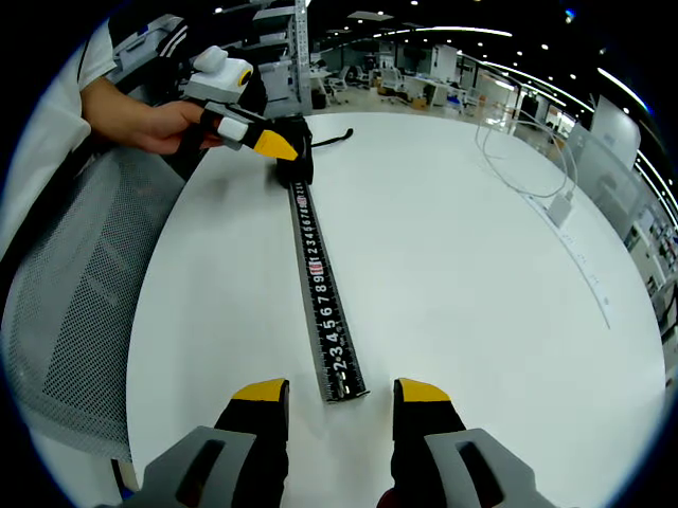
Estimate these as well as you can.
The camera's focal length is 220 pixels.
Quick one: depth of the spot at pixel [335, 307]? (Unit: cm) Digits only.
15.7
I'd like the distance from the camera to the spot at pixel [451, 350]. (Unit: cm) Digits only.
14.7
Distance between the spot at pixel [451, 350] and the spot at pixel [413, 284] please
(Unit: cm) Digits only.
6.5
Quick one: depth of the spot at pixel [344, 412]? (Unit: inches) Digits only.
4.9
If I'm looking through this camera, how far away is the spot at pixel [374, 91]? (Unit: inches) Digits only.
142.0
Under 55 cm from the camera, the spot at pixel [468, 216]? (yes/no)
yes
